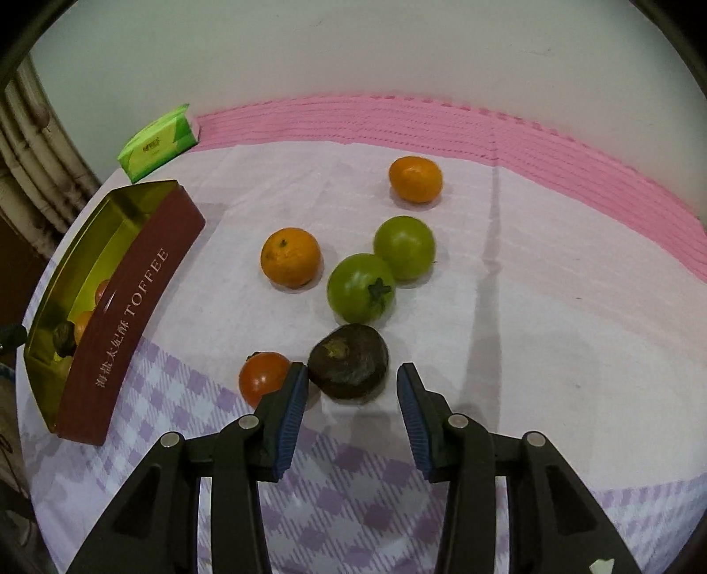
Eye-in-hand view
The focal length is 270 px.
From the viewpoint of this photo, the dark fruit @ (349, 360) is 107 millimetres away.
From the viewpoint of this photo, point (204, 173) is 262 millimetres away.
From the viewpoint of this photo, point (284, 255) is 149 millimetres away.
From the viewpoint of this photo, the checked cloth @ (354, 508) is 104 millimetres away.
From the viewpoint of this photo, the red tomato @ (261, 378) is 117 millimetres away.
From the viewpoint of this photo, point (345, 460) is 117 millimetres away.
